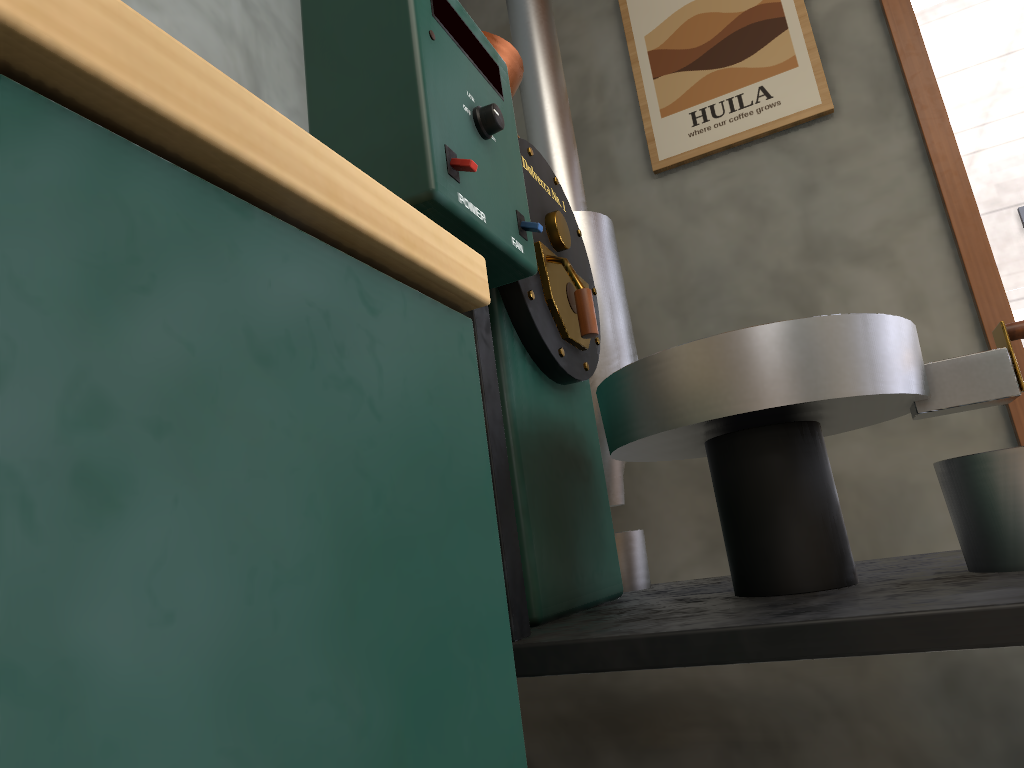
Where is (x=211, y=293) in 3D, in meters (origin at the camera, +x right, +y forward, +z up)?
(-0.127, 0.294, 0.038)

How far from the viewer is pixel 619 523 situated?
1566 millimetres

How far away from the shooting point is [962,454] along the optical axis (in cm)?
130.8

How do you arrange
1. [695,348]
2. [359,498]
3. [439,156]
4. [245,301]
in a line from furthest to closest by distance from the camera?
1. [695,348]
2. [439,156]
3. [359,498]
4. [245,301]

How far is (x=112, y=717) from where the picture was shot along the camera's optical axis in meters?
0.218

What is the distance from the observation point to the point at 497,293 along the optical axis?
0.890m

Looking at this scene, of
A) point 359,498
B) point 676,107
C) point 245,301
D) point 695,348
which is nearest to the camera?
point 245,301

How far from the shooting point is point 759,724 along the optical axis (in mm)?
1378

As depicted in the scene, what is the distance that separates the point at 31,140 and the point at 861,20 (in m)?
1.736

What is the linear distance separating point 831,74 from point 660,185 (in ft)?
1.392

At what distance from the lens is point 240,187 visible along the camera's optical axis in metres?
0.327

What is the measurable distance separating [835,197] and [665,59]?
540 millimetres

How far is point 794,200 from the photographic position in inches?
59.84

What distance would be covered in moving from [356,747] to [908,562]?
95.2 centimetres

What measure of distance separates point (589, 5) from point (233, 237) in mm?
1808

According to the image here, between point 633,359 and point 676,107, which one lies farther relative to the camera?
point 676,107

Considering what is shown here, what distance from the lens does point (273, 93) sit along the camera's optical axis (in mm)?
1420

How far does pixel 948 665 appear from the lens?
1263 millimetres

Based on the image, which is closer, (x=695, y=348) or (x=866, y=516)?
(x=695, y=348)

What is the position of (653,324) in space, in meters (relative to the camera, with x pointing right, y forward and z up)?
(0.326, 1.610, 0.137)

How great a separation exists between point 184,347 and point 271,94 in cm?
132.2

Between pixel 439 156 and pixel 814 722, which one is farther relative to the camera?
pixel 814 722

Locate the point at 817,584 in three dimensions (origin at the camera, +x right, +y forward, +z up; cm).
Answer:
(33.6, 76.8, -22.0)
